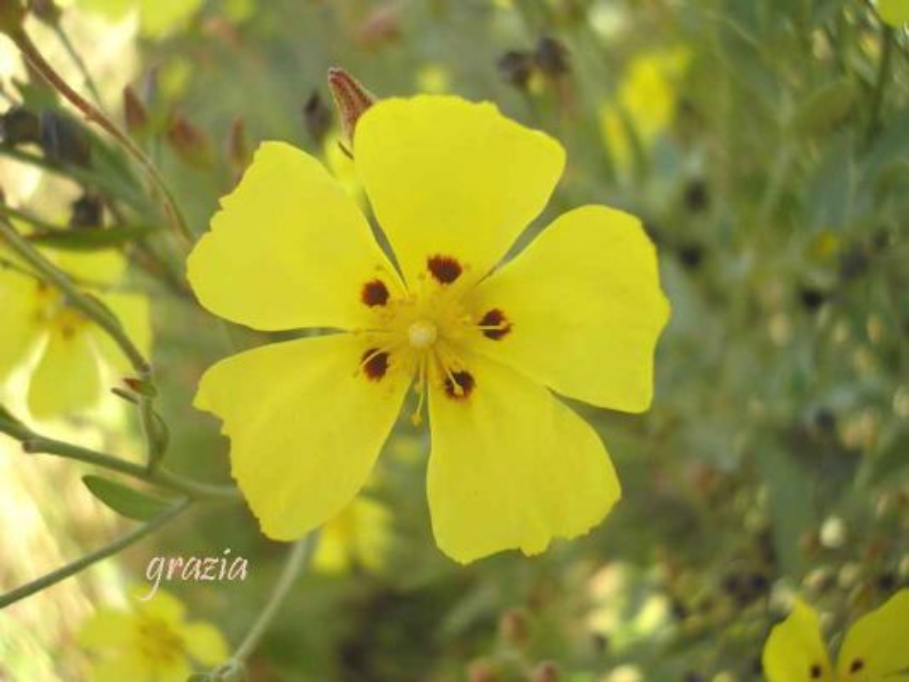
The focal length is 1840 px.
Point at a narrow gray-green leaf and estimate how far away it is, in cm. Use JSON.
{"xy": [125, 498], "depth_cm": 12.4}
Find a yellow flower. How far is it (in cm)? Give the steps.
Pixel: (430, 328)
Edges: (198, 242), (645, 406)
Size in pixels = √((645 − 198)² + (406 − 242)²) = 476 px
Actual size ≈ 3.1 cm
Distance = focal length × actual size / size in pixels = 1840 × 3.1 / 476 = 12.0 cm
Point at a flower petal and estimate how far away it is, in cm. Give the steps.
Pixel: (287, 249)
Edges: (212, 224), (398, 285)
Size in pixels = √((398 − 212)² + (285 − 224)²) = 196 px
Actual size ≈ 1.3 cm
Distance = focal length × actual size / size in pixels = 1840 × 1.3 / 196 = 12.2 cm
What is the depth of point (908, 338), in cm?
15.6
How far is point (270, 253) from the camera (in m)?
0.119
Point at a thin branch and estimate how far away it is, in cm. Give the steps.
Pixel: (106, 127)
Edges: (14, 31), (191, 242)
Size in pixels = √((191 − 14)² + (242 − 31)²) = 275 px
Actual size ≈ 1.8 cm
Distance = focal length × actual size / size in pixels = 1840 × 1.8 / 275 = 12.0 cm
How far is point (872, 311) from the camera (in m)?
0.157
